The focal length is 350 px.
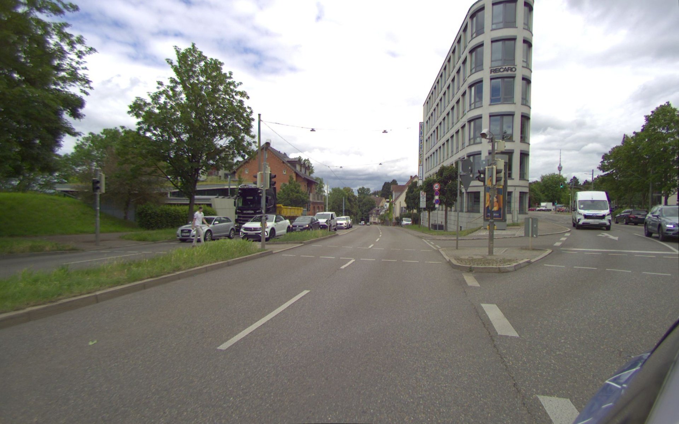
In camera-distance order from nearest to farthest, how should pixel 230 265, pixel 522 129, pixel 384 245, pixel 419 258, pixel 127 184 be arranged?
pixel 230 265 < pixel 419 258 < pixel 384 245 < pixel 127 184 < pixel 522 129

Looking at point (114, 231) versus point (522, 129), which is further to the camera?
point (522, 129)

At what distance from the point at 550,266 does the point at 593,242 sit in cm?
877

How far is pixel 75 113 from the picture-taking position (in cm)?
1825

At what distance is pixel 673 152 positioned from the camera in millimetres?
43449

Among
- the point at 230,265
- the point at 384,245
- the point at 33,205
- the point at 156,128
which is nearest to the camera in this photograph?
the point at 230,265

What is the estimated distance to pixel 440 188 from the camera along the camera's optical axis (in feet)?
109

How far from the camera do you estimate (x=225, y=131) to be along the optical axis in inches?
892

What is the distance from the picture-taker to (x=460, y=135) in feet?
127

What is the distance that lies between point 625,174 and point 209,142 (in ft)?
234

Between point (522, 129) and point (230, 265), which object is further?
point (522, 129)

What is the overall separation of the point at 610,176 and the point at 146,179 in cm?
7590

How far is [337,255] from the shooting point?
12173mm

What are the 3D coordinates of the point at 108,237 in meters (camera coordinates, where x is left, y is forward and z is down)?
(12.76, 19.81, 1.59)

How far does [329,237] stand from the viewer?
22.3 metres

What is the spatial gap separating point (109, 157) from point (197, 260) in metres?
24.0

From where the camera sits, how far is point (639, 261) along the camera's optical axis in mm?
10074

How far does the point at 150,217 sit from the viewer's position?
88.2 ft

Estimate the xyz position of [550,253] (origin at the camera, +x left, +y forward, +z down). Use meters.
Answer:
(-7.38, 12.03, 1.49)

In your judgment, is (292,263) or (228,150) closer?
(292,263)

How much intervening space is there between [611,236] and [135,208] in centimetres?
3084

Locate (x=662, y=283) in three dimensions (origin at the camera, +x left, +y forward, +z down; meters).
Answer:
(-6.66, 7.14, 1.47)

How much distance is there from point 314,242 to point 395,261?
7.67m
